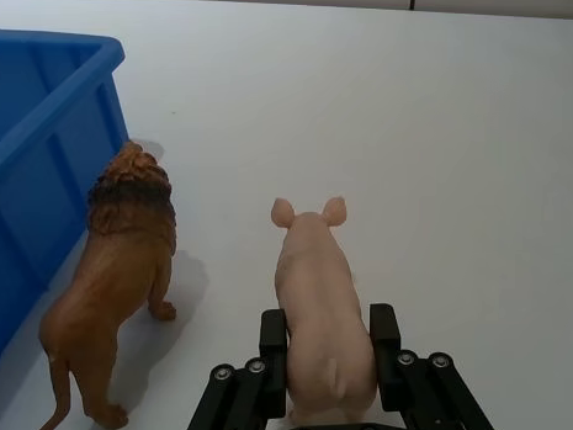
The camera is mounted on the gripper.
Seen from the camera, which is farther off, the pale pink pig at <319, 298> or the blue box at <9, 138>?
The blue box.
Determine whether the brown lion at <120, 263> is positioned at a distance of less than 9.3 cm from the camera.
No.
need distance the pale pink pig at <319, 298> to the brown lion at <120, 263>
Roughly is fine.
About 7 cm.
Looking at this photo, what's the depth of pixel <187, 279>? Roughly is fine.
About 24 cm.
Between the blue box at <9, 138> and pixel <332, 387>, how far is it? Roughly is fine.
About 16 cm.
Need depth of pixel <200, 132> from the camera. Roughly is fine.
About 33 cm.
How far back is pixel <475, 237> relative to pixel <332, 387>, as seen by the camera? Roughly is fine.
About 10 cm.
